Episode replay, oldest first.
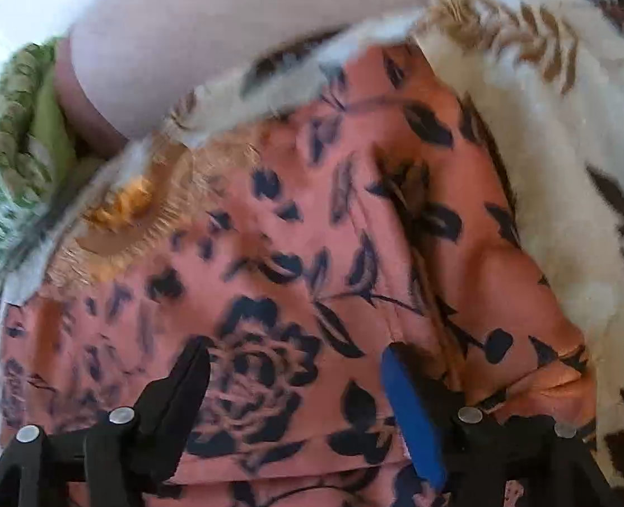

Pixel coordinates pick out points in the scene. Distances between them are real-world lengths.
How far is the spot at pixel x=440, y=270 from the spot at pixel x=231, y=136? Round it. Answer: Roughly 16 centimetres.
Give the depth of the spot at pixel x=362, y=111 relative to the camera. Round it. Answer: Roughly 14 centimetres.
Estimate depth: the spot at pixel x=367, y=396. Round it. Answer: Roughly 12 centimetres.
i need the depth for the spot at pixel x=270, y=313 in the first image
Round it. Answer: Roughly 15 centimetres.
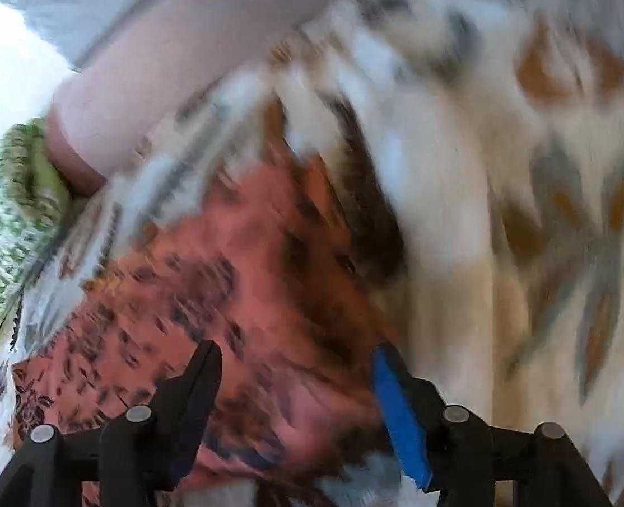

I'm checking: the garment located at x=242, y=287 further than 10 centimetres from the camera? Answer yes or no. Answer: Yes.
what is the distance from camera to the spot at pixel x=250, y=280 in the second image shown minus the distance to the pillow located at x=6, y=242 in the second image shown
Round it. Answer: Roughly -26 centimetres.
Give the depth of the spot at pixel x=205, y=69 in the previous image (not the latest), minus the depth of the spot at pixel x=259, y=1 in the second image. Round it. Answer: -13 centimetres.
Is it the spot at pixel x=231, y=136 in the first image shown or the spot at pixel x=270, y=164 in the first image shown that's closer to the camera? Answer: The spot at pixel x=270, y=164 in the first image shown.
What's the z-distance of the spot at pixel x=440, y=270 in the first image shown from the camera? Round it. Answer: Roughly 11 centimetres.
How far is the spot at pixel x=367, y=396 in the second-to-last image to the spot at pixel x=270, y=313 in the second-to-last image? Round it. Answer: Roughly 6 centimetres.
